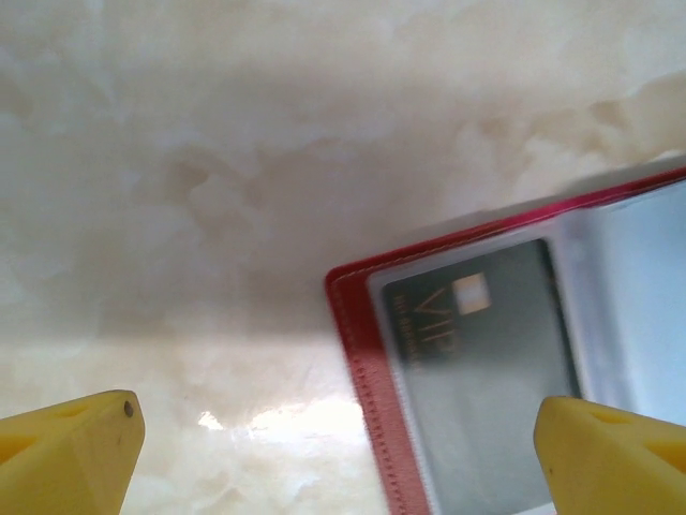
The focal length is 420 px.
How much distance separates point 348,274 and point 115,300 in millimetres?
75

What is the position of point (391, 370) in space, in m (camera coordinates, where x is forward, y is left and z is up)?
(0.138, -0.018, -0.036)

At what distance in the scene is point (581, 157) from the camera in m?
0.134

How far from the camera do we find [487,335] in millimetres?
137

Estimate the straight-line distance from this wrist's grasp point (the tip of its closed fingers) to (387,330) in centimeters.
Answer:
4.7

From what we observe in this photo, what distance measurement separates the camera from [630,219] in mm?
134

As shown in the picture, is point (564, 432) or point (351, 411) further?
point (351, 411)

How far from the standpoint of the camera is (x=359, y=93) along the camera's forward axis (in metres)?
0.129

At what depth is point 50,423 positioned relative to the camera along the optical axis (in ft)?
0.243

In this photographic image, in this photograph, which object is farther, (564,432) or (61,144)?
(61,144)

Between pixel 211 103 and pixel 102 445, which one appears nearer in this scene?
pixel 102 445

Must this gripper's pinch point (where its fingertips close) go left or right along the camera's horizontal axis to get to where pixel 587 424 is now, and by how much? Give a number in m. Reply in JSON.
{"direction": "right", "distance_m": 0.046}

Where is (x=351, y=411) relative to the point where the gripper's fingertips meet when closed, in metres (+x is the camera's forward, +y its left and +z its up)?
(0.048, -0.004, -0.016)

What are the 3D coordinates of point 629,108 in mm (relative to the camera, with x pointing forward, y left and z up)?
(132, -93, 48)

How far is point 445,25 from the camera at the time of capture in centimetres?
12.7

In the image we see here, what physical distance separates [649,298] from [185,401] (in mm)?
155

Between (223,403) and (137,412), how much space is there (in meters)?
0.049

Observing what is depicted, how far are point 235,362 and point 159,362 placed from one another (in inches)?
0.98

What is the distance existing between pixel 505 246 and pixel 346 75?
7.3 centimetres

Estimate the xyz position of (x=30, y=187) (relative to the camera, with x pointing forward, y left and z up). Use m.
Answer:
(0.129, 0.094, 0.023)

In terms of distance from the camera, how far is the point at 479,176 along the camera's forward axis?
0.133 metres

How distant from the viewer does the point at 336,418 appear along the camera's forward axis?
142mm

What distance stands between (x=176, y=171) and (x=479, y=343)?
111mm

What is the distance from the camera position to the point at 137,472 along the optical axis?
0.142m

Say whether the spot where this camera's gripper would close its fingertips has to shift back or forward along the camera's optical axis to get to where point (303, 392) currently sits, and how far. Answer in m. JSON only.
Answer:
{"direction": "forward", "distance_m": 0.047}
